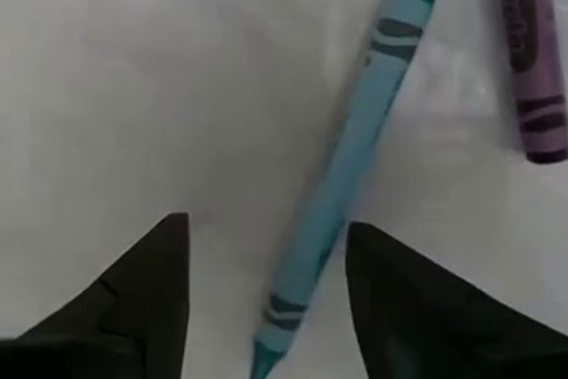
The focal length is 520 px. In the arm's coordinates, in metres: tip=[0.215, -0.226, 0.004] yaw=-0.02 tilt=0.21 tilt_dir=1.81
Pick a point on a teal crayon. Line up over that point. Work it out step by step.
Teal crayon: pixel (344, 201)
Going straight down, the gripper lands at: (269, 236)
Offset right in the picture ≈ 0.016 m
Offset up in the picture ≈ 0.008 m
Picture right, in the arm's axes = (cos(yaw), sin(yaw)) = (cos(-0.02), sin(-0.02)) = (1.000, -0.020)
Picture up, in the arm's axes = (-sin(yaw), cos(yaw)) = (0.020, 1.000)
Move = offset right × picture right + offset up × picture up = 0.016 × (1.000, -0.020) + 0.008 × (0.020, 1.000) = (0.016, 0.008) m
Goal = tip + move = (0.215, -0.226) + (0.016, 0.008) = (0.231, -0.218) m
Length of the move = √(0.016² + 0.008²) = 0.018 m
Already lined up (within 0.02 m)? 0.018 < 0.02, so yes
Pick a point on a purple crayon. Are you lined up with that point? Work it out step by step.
Purple crayon: pixel (525, 18)
Going straight down, the gripper lands at: (269, 236)
Offset right in the picture ≈ 0.048 m
Offset up in the picture ≈ 0.046 m
Picture right, in the arm's axes = (cos(yaw), sin(yaw)) = (cos(-0.02), sin(-0.02)) = (1.000, -0.020)
Picture up, in the arm's axes = (-sin(yaw), cos(yaw)) = (0.020, 1.000)
Move = offset right × picture right + offset up × picture up = 0.048 × (1.000, -0.020) + 0.046 × (0.020, 1.000) = (0.049, 0.045) m
Goal = tip + move = (0.215, -0.226) + (0.049, 0.045) = (0.264, -0.181) m
Length of the move = √(0.049² + 0.045²) = 0.067 m
Lined up (within 0.02 m)? 0.067 ≥ 0.02, so no
